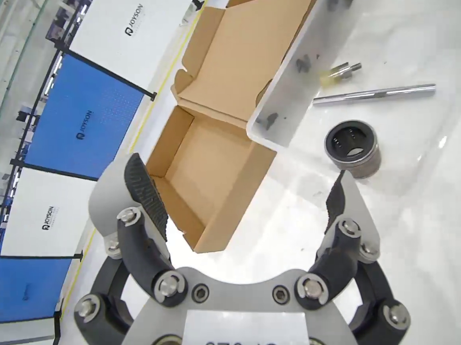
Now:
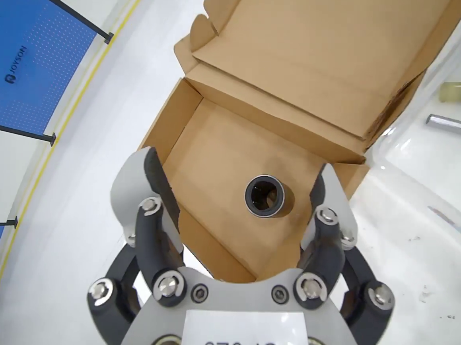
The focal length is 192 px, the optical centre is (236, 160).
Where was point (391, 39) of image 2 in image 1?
[280, 55]
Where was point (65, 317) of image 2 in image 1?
hidden
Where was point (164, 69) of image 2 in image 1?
hidden
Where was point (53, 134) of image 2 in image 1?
hidden
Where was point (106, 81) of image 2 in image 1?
[152, 129]
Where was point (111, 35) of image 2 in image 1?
[155, 94]
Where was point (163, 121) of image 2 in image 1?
[163, 140]
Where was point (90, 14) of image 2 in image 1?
[138, 80]
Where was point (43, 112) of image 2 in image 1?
[106, 159]
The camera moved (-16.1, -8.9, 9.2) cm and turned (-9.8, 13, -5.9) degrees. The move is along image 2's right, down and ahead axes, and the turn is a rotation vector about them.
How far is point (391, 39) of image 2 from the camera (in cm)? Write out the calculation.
Match in image 1: (280, 55)
Lens distortion: too large to triangulate
Depth ≈ 21.5 cm
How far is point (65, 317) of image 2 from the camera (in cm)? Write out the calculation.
Match in image 1: hidden, so can't triangulate
Depth ≈ 146.9 cm
